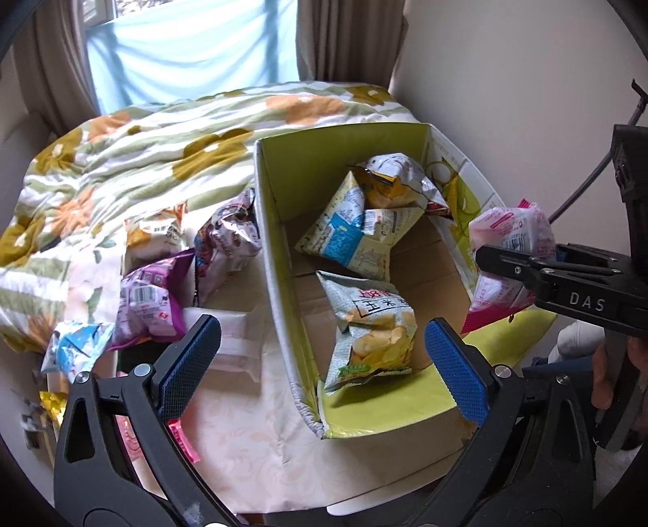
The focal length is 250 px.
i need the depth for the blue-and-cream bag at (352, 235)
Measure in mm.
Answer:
279 mm.
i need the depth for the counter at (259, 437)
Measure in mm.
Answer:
216 mm.
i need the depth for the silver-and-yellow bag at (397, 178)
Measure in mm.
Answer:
273 mm.
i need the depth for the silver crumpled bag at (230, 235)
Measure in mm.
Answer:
261 mm.
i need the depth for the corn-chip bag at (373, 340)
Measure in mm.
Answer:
211 mm.
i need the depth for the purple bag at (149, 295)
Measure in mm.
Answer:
229 mm.
